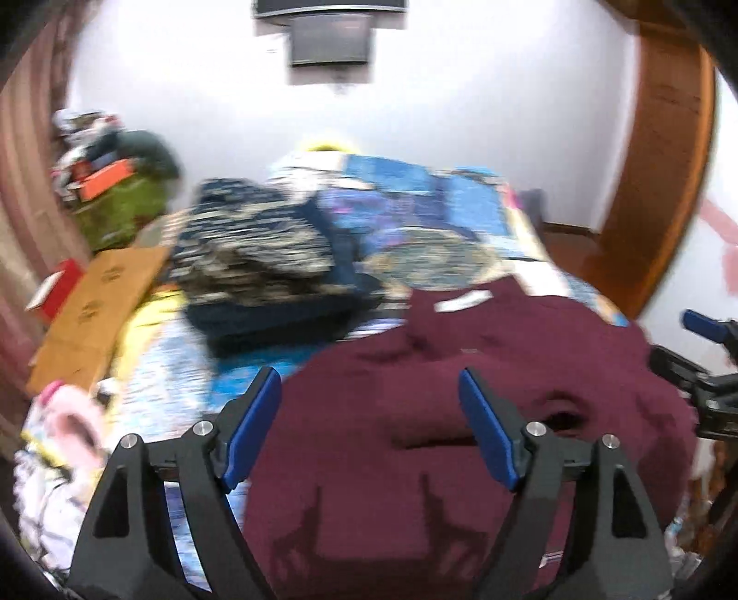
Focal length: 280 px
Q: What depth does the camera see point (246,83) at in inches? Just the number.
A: 40.7
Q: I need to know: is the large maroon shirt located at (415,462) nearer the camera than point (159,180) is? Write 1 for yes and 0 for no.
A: 1
